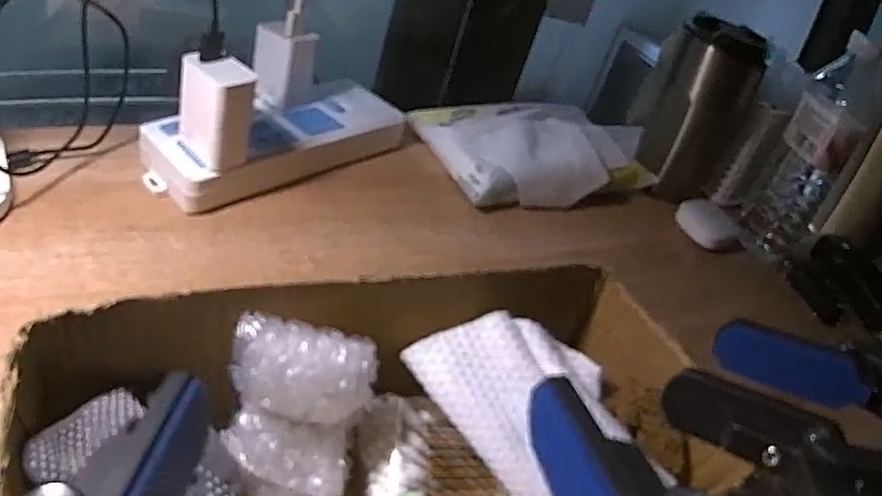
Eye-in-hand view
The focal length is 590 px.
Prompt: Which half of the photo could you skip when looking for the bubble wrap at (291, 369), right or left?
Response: right

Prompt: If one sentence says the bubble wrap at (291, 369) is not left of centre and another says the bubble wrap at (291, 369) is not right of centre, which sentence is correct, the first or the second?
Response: the second

